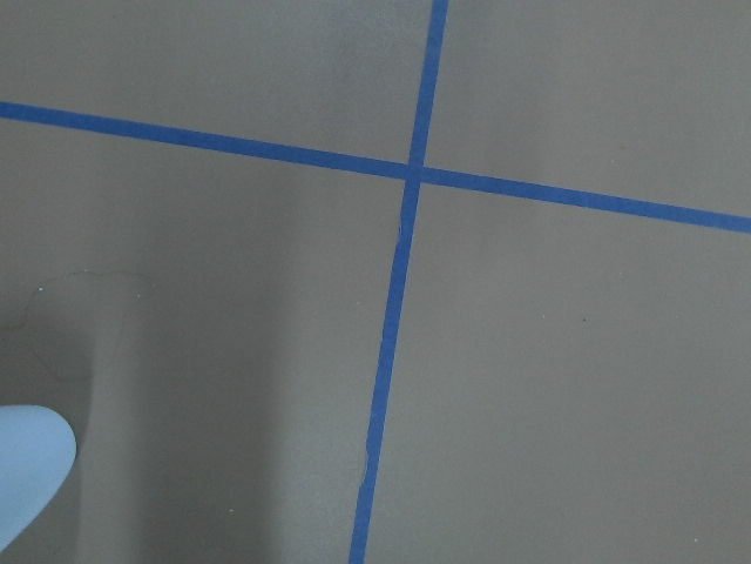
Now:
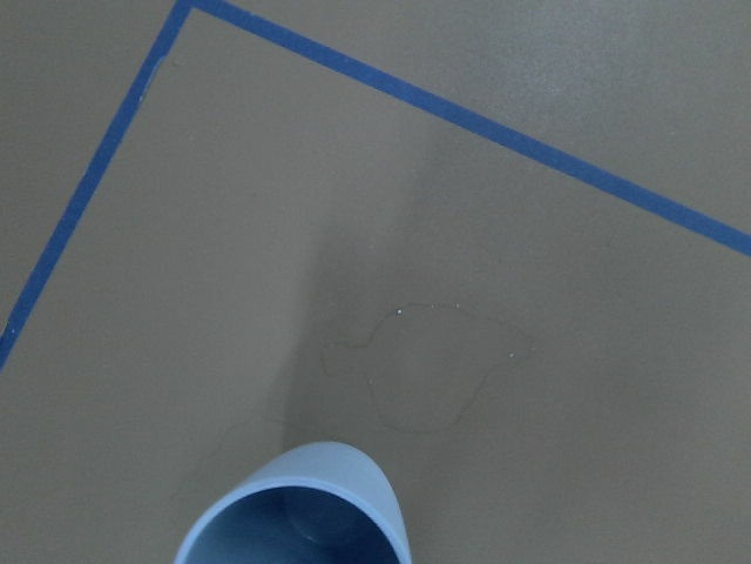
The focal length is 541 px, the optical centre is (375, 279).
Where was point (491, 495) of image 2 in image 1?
[159, 404]
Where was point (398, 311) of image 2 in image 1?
[41, 289]
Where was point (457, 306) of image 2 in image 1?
[85, 270]
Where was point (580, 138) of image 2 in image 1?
[140, 106]
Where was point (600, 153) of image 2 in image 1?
[159, 114]
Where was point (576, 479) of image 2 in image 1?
[219, 372]
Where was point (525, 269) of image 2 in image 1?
[129, 225]
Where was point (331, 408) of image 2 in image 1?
[14, 380]
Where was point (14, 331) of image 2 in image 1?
out of view
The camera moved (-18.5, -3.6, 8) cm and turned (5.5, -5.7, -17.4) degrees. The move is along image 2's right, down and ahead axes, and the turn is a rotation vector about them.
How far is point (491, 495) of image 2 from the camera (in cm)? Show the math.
Same point in image 1: (159, 404)
Lens distortion: small
Without the rotation = (159, 404) rotated by (-5.5, 5.7, 17.4) degrees = (180, 392)
Parallax in x = 180 − 491 = -311 px
Pixels from centre = 180 − 375 = -195 px
Depth = (focal length × move right − pixels from centre × move ahead) / parallax = (541 × (-18.5) − (-195) × 8) / (-311) = (-10008.5 − (-1560)) / (-311) = -8448.5 / (-311) = 27.2 cm
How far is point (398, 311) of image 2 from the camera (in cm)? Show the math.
Same point in image 1: (41, 289)
Lens distortion: small
Without the rotation = (41, 289) rotated by (-5.5, 5.7, 17.4) degrees = (115, 251)
Parallax in x = 115 − 398 = -283 px
Pixels from centre = 115 − 375 = -260 px
Depth = (focal length × move right − pixels from centre × move ahead) / parallax = (541 × (-18.5) − (-260) × 8) / (-283) = (-10008.5 − (-2080)) / (-283) = -7928.5 / (-283) = 28.0 cm
